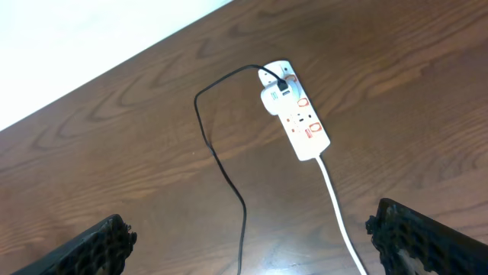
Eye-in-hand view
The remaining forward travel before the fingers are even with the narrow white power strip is 37 centimetres.
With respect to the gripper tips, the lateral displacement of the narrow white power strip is 8 centimetres to the right.
